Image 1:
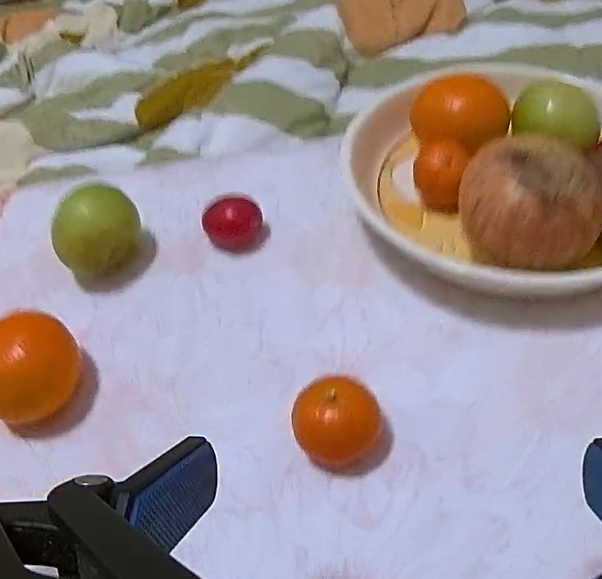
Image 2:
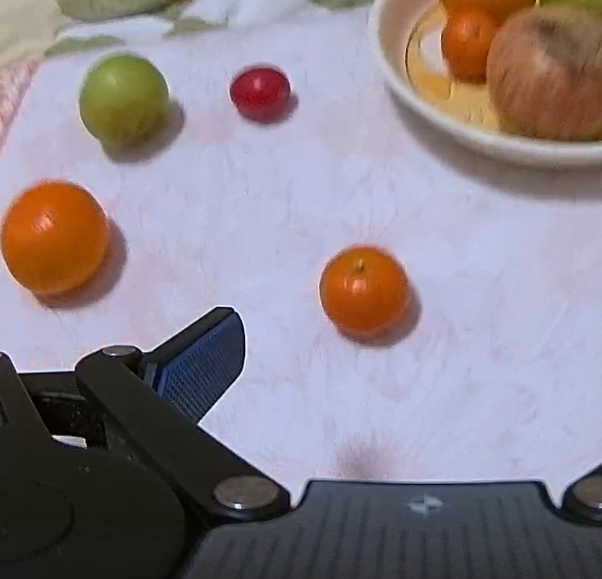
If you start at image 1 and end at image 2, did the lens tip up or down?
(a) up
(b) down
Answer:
b
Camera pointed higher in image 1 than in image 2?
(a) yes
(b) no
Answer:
a
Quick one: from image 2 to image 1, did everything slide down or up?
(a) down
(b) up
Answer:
a
